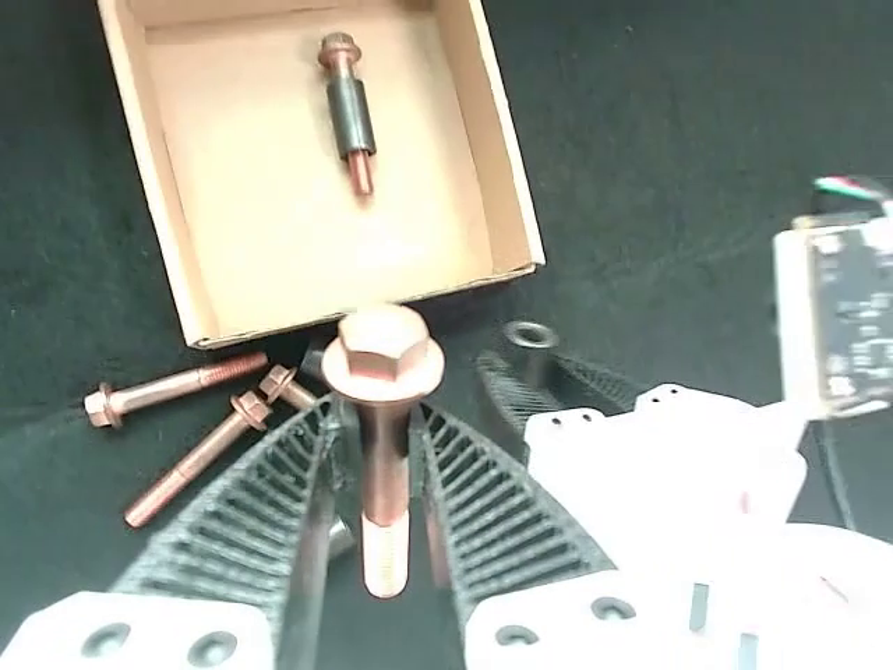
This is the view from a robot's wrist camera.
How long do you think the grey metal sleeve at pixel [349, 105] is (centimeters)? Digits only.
3.2
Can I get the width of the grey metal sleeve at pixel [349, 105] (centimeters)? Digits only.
1.6
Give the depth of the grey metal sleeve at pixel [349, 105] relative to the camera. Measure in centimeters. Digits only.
27.2
